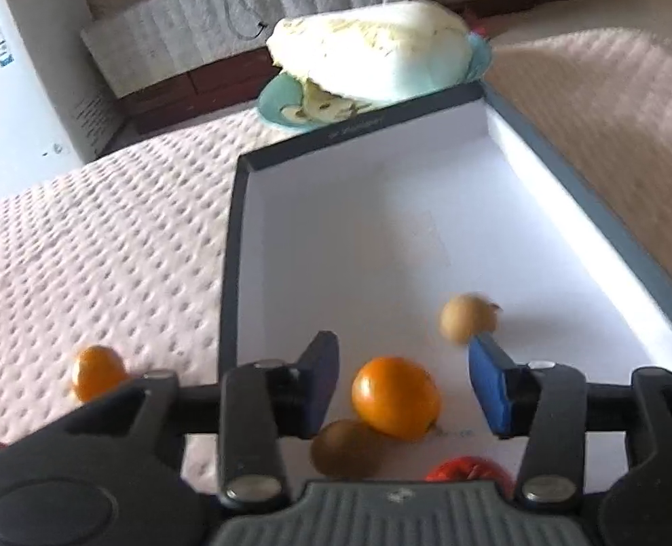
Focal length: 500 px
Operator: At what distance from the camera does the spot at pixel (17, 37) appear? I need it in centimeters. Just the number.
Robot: 137.4
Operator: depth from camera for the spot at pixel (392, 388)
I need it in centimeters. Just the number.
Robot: 18.1
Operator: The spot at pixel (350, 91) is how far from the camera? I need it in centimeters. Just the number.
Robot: 38.5
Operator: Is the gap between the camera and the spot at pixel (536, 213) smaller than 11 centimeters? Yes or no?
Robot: no
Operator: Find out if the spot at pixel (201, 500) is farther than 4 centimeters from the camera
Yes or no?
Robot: yes
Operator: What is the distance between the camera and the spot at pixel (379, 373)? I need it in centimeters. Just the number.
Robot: 18.5
